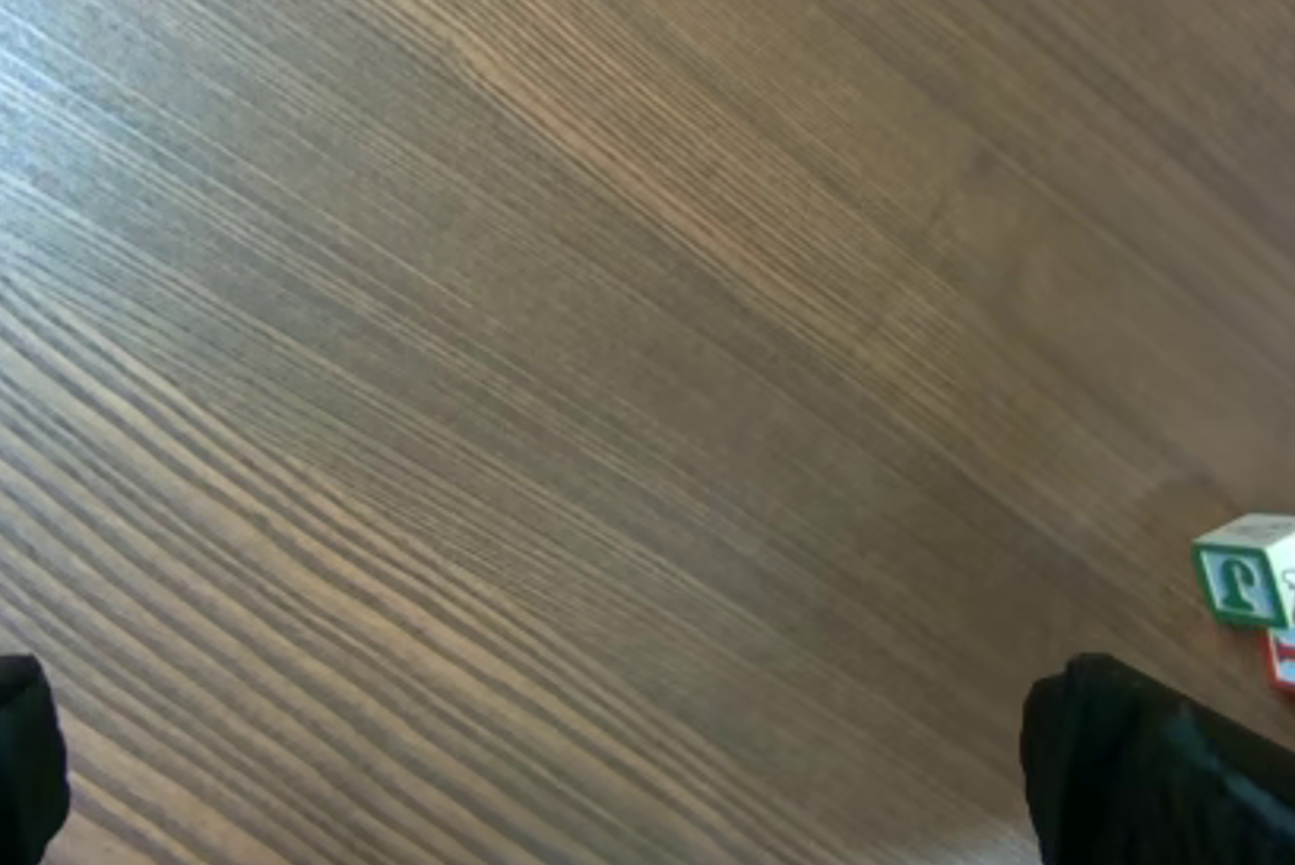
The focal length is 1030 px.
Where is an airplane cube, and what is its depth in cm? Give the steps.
Pixel: (1271, 571)
Edges: (1253, 513), (1286, 625)
Size in pixels = sqrt((1286 - 1253)^2 + (625 - 513)^2) = 117 px
Real size ≈ 4.0 cm
Distance = focal length * real size / size in pixels = 1030 * 4.0 / 117 = 35.2 cm
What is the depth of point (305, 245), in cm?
29.1
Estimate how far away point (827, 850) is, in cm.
31.9
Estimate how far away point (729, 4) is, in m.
0.339
